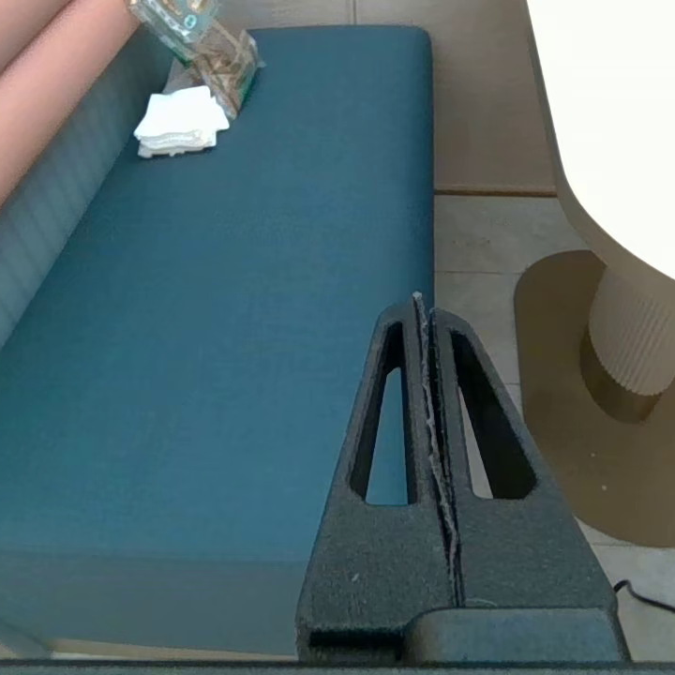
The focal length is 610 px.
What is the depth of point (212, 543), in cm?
58.2
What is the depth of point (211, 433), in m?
0.652
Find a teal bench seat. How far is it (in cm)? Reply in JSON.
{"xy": [110, 514], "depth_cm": 60.1}
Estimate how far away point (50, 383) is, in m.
0.708
